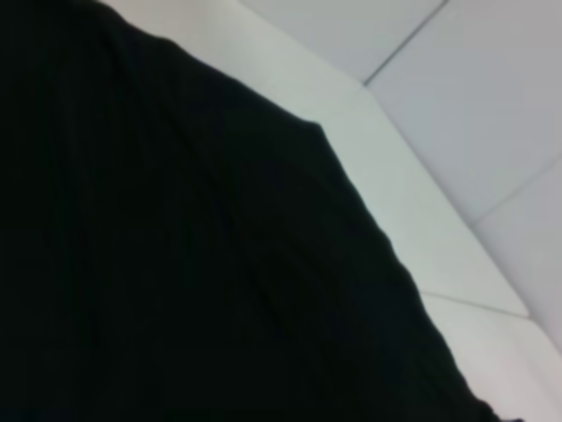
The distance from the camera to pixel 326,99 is 91.1cm.
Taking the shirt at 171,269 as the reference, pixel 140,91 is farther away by 13.2cm.
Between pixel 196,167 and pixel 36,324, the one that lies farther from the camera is pixel 196,167.
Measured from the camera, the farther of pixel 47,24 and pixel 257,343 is pixel 47,24.
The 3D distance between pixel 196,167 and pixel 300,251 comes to 11.5cm.
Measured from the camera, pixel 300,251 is 49.6cm away.
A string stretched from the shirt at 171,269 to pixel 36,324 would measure 10.5cm.
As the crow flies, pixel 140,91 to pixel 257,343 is 25.0cm.
